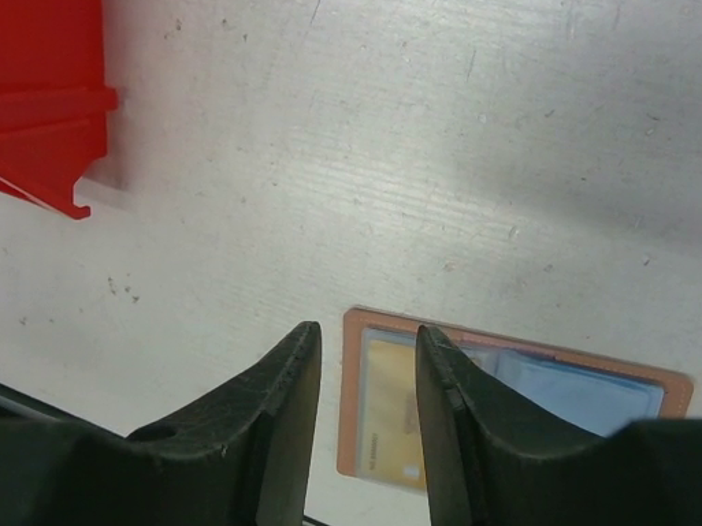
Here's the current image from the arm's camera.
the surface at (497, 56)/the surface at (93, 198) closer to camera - the surface at (497, 56)
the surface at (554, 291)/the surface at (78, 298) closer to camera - the surface at (554, 291)
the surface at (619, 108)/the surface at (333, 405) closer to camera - the surface at (619, 108)
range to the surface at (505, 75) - 8.1 in
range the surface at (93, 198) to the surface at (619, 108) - 10.4 in
